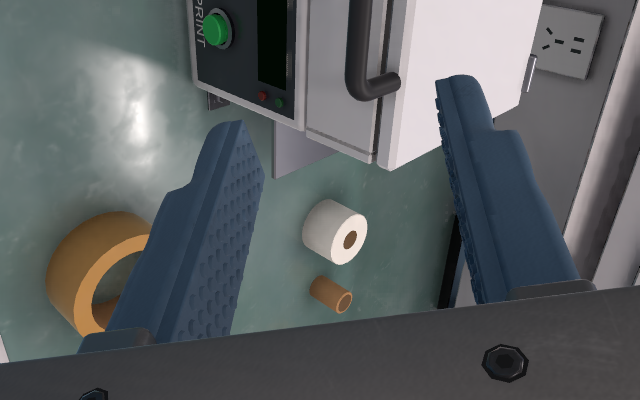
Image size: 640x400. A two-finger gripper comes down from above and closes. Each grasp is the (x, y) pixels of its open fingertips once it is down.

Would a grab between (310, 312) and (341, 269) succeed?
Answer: Yes

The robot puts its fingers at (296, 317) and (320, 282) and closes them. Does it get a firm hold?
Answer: No

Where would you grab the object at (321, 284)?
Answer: [[316, 309], [337, 274]]

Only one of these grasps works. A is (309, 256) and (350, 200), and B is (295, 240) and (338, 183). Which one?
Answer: A

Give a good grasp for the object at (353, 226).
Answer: [[314, 261], [348, 198]]

